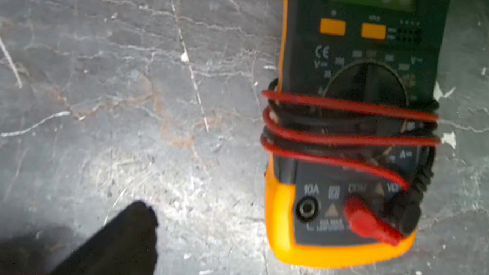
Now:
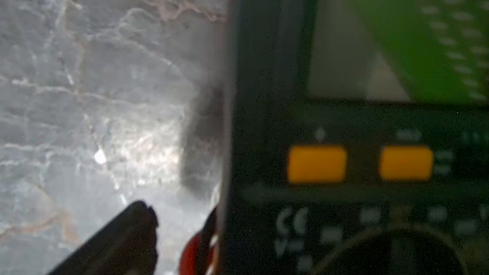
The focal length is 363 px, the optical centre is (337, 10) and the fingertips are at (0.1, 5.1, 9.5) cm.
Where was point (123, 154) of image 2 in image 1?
[199, 56]
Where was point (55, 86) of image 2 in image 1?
[163, 11]
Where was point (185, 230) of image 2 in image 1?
[230, 108]
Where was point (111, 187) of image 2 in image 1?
[189, 77]
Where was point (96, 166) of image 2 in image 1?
[181, 63]
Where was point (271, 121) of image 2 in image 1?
[312, 5]
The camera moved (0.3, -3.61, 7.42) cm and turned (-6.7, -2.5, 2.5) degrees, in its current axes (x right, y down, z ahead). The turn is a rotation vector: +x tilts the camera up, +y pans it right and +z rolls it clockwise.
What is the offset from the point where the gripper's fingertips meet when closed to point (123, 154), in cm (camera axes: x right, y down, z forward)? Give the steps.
Match in image 1: (199, 56)
Lens distortion: small
Without the rotation = (199, 56) rotated by (6.7, 2.5, -2.5) degrees = (219, 18)
Shift in y = 18 - 154 = -136 px
Pixels from centre = 18 - 10 = 8 px
Depth = (focal length * move down - pixels from centre * move ahead) / shift = (363 * (-3.61) - 8 * 7.42) / (-136) = (-1310.43 - 59.36) / (-136) = -1369.79 / (-136) = 10.1 cm
Right of the camera: about -5.9 cm
Down from the camera: about 3.7 cm
Offset = (right, down, depth) - fingertips = (-5.9, 3.7, 10.1) - (0.1, 5.1, 9.5) = (-6.0, -1.4, 0.6) cm
Would the fingertips close on that exact spot? no
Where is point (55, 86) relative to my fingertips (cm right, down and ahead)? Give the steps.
Match in image 1: (163, 11)
Lens distortion: small
Without the rotation = (163, 11) rotated by (6.7, 2.5, -2.5) degrees = (181, -24)
Shift in x = 181 - 55 = 126 px
Pixels from centre = 181 - 337 = -156 px
Depth = (focal length * move right - pixels from centre * move ahead) / shift = (363 * 0.3 - (-156) * 7.42) / 126 = (108.9 - (-1157.52)) / 126 = 1266.42 / 126 = 10.1 cm
Right of the camera: about -7.8 cm
Down from the camera: about 1.9 cm
Offset = (right, down, depth) - fingertips = (-7.8, 1.9, 10.1) - (0.1, 5.1, 9.5) = (-7.9, -3.2, 0.6) cm
Would the fingertips close on that exact spot? no
